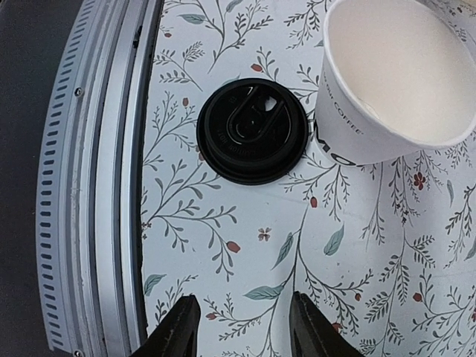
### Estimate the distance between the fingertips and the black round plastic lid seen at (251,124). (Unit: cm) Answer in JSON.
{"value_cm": 13.8}

